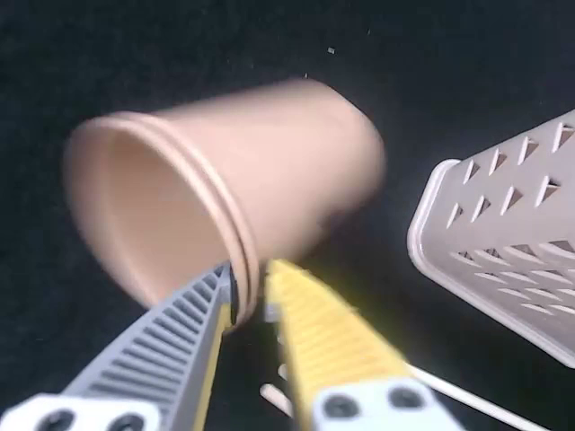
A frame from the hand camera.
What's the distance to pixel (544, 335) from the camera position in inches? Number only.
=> 8.7
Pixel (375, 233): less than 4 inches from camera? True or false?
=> False
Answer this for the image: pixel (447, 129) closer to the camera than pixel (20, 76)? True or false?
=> False
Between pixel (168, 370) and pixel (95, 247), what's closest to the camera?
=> pixel (168, 370)
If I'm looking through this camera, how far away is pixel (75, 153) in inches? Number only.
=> 6.6
